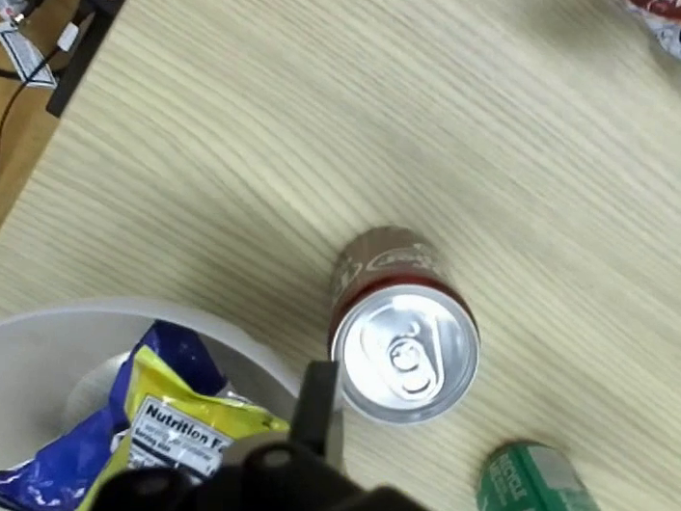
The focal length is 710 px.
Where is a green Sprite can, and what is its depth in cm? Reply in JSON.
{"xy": [537, 497], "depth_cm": 33.2}
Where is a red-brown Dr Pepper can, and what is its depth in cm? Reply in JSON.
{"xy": [407, 352], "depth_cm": 25.7}
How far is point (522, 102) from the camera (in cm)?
33.5
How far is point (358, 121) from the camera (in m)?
0.333
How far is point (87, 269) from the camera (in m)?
0.345
